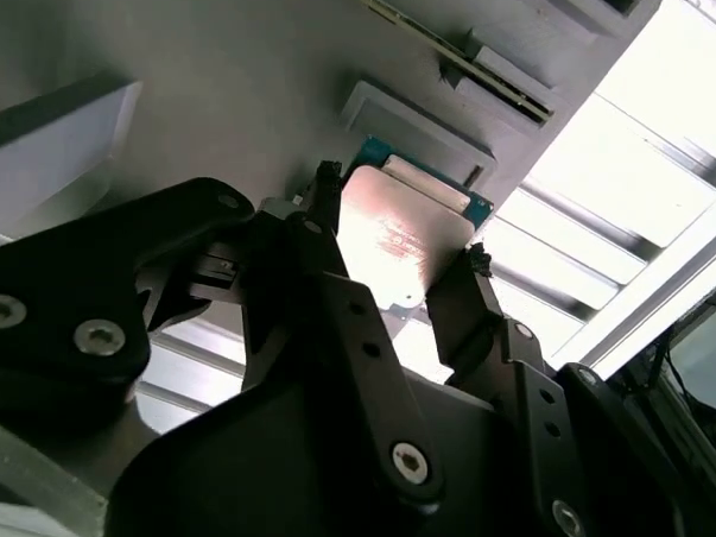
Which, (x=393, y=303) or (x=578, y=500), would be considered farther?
(x=393, y=303)

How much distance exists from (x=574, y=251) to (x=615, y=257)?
20 mm

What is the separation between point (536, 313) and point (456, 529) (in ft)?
0.596

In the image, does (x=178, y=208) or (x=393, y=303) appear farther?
(x=393, y=303)

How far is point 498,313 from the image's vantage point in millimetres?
127

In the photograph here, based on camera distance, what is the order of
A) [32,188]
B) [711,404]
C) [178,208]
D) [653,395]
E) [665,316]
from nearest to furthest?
[178,208]
[32,188]
[665,316]
[653,395]
[711,404]

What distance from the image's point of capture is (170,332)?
0.242m

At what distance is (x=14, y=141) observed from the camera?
0.114 metres

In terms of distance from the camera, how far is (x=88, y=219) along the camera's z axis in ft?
0.272

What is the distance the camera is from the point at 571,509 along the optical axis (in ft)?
0.222

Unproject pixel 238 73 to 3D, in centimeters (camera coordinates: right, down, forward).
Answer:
(-4.2, -6.9, 16.5)

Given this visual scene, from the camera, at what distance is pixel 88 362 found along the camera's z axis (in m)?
0.061

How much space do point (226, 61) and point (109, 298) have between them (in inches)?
4.72

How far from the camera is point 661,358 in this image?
958 mm

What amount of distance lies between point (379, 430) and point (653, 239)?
193 mm

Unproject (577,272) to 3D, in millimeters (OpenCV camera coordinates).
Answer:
(101, 2, 216)

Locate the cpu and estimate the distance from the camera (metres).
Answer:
[404, 239], 0.145 metres

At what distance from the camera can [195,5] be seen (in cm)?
15.3
